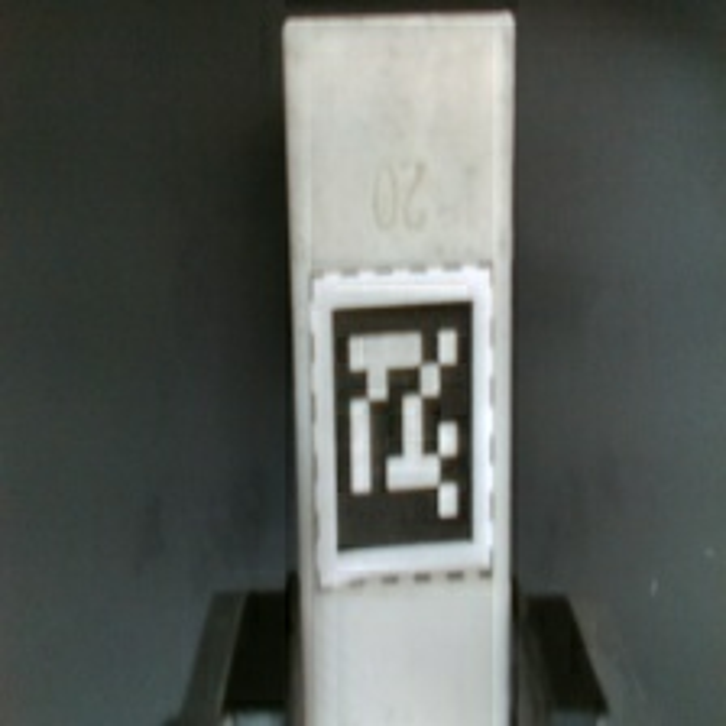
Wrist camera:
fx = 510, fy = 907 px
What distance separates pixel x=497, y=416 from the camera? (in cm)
It's roughly 7.4 centimetres from the lens.
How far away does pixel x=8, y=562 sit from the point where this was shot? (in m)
Close to 0.100 metres.
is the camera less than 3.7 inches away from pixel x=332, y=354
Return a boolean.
True
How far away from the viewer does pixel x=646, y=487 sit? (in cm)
The depth is 10.5 centimetres.
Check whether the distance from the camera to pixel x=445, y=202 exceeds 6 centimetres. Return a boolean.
True
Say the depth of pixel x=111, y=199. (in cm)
That's 9.5 centimetres.
